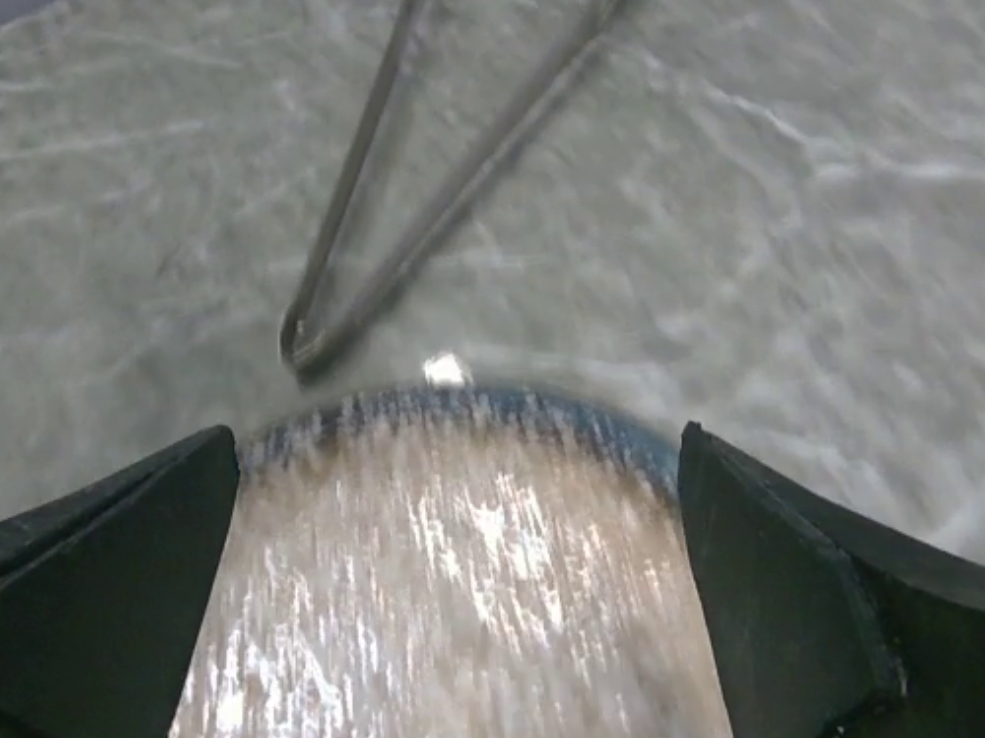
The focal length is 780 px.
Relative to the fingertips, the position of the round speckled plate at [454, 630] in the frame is lower.
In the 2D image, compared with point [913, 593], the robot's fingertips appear higher.
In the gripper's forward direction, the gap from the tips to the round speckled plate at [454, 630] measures 1.8 cm.
